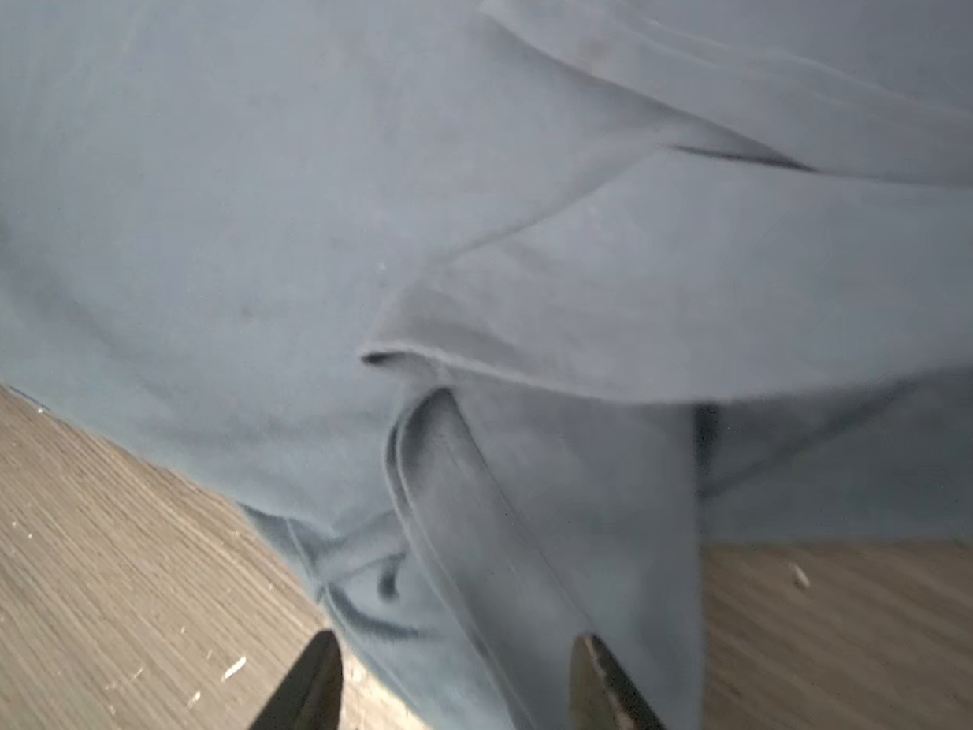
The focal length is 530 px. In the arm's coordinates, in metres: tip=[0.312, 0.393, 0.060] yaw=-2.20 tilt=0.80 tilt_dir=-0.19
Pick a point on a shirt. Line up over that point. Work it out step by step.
Shirt: pixel (224, 166)
Where the gripper would land: (521, 612)
Gap right in the image ≈ -0.103 m
Gap up in the image ≈ 0.135 m
Image right, in the arm's axes = (cos(yaw), sin(yaw)) = (cos(-2.20), sin(-2.20)) = (-0.589, -0.808)
Image up, in the arm's axes = (-sin(yaw), cos(yaw)) = (0.808, -0.589)
Move = gap right * image right + gap up * image up = -0.103 * (-0.589, -0.808) + 0.135 * (0.808, -0.589) = (0.170, 0.004) m
New position = tip + move = (0.312, 0.393) + (0.170, 0.004) = (0.482, 0.397) m
Distance to move = sqrt(0.170^2 + 0.004^2) = 0.170 m
Lined up before the move (within 0.02 m)? 0.170 >= 0.02, so no
